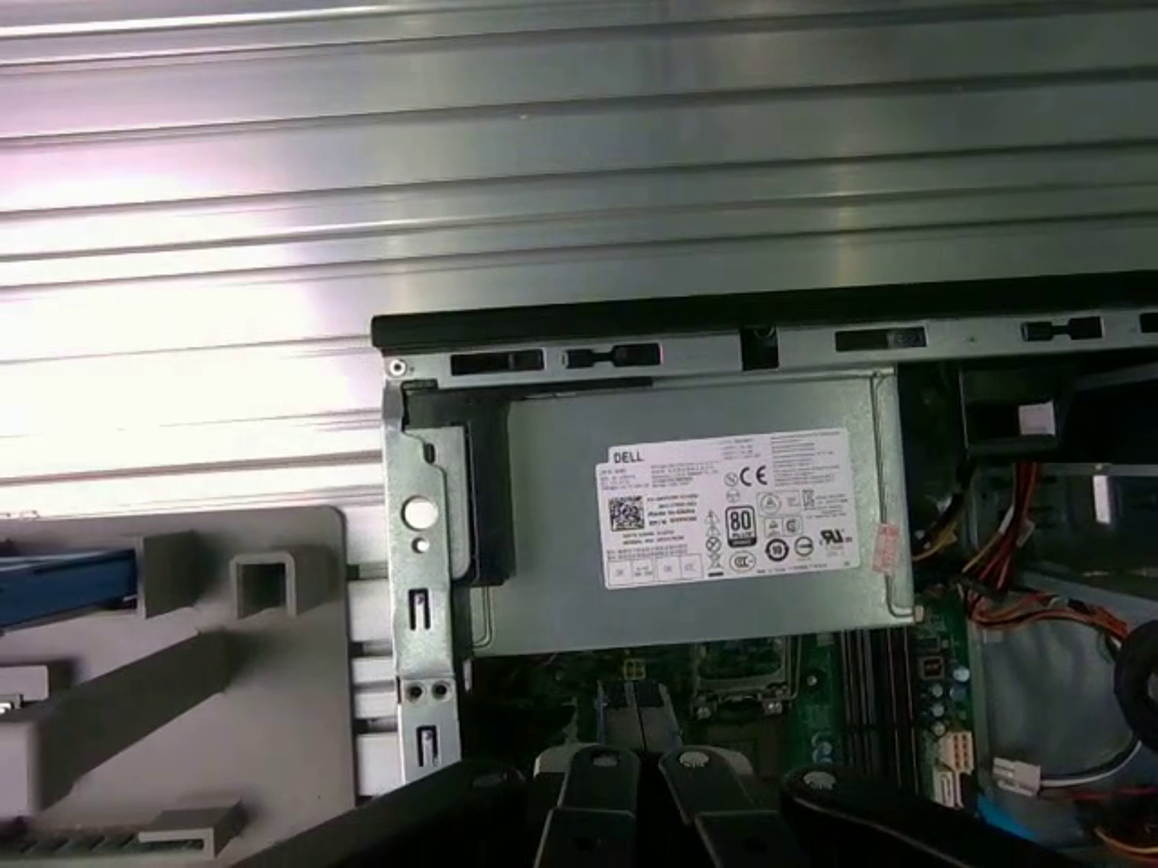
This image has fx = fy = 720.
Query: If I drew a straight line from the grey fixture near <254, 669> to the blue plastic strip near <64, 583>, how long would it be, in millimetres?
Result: Roughly 107 mm
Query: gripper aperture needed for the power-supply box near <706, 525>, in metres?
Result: Roughly 0.079 m
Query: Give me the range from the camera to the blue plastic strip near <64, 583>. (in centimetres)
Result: Roughly 28.5 cm
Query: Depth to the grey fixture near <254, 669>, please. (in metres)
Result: Roughly 0.363 m
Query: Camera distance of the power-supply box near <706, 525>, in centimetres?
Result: Roughly 21.5 cm
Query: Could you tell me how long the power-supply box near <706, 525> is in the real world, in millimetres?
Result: Roughly 118 mm
